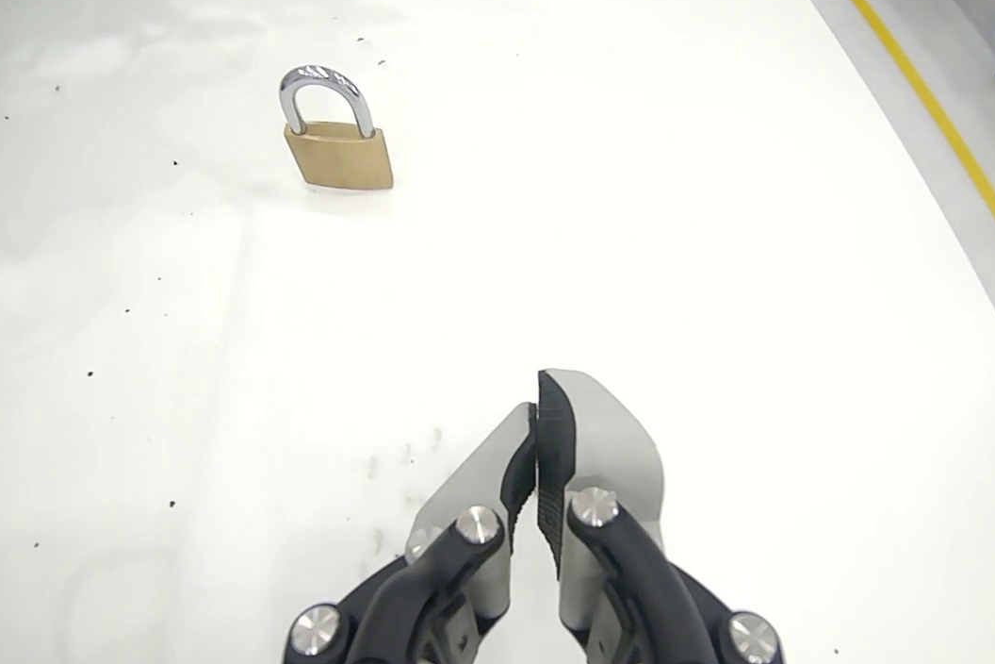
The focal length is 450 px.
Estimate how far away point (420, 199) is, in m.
0.238
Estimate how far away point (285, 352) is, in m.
0.206
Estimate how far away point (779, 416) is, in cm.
22.2
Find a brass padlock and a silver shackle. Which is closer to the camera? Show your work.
Brass padlock: pixel (339, 155), depth ≈ 21.5 cm
Silver shackle: pixel (305, 75), depth ≈ 18.2 cm
Depths: 18.2 < 21.5
Closer: silver shackle
